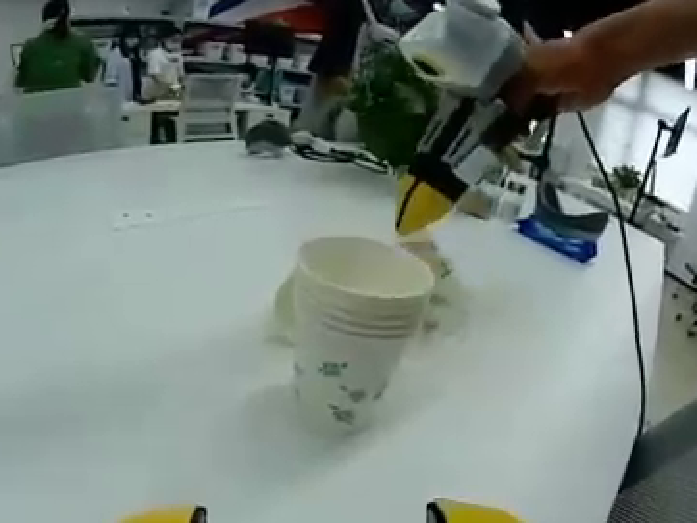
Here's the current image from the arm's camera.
The actual length of the cup at 351,347 is close to 4.6 in.
